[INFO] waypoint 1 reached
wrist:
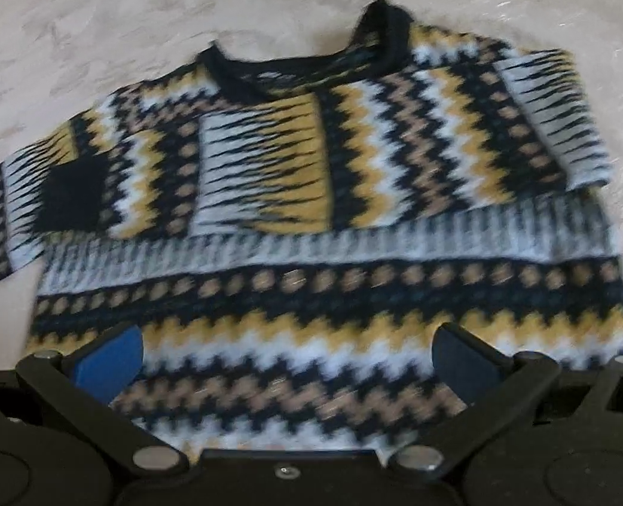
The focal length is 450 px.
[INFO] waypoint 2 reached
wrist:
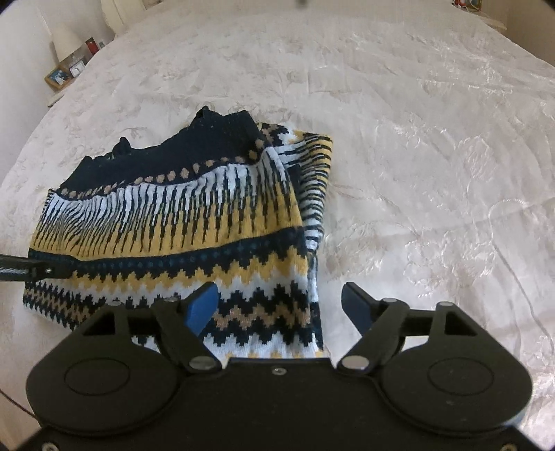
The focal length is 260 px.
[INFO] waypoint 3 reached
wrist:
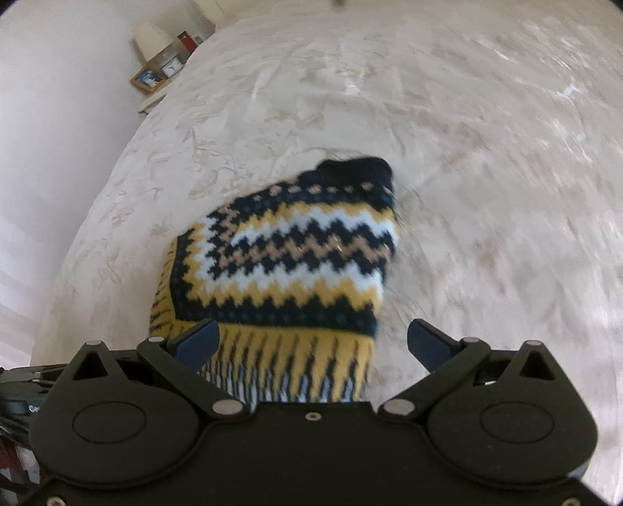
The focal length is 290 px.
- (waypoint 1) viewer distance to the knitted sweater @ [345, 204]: 0.28 meters
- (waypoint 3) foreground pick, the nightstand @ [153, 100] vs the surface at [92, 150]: the surface at [92, 150]
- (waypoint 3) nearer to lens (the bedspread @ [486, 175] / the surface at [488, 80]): the bedspread @ [486, 175]
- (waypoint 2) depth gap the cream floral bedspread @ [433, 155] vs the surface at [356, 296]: 0.11 meters
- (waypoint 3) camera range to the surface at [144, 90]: 1.23 meters
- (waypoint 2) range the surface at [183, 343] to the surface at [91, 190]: 0.34 meters
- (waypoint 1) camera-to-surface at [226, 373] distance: 0.23 meters
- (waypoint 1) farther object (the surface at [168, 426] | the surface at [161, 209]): the surface at [161, 209]
